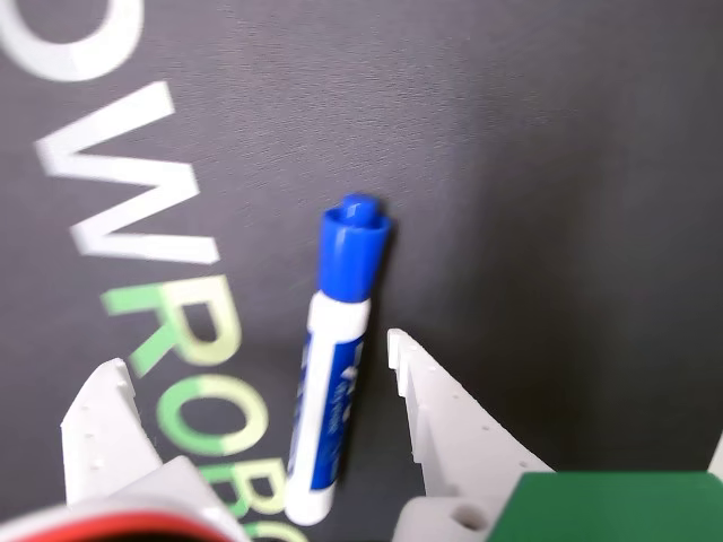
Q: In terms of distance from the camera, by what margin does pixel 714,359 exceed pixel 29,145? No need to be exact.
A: Roughly 28 mm.
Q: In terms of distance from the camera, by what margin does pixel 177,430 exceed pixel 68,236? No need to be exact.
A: Roughly 33 mm.
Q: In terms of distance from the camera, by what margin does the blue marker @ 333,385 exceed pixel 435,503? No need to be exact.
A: Roughly 54 mm.
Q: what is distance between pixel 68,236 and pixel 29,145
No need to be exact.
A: I get 26 mm.
